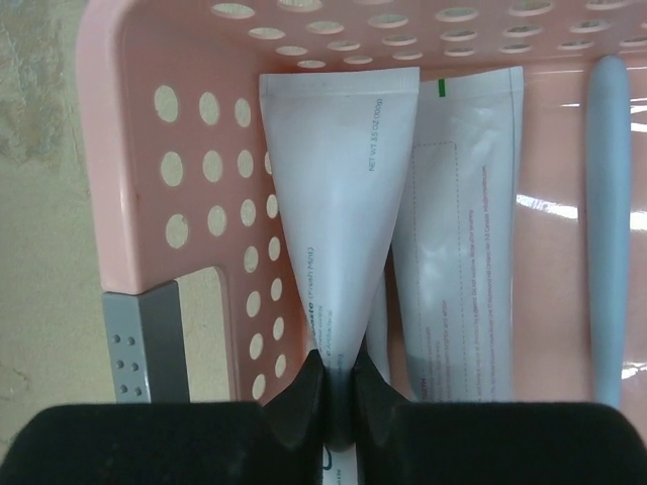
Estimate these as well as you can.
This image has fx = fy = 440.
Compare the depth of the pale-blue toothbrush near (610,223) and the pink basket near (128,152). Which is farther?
The pale-blue toothbrush

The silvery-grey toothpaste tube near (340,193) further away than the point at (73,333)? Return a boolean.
False

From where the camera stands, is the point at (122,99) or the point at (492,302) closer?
The point at (122,99)

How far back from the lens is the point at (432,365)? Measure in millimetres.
143mm

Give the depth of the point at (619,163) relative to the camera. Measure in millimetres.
122mm

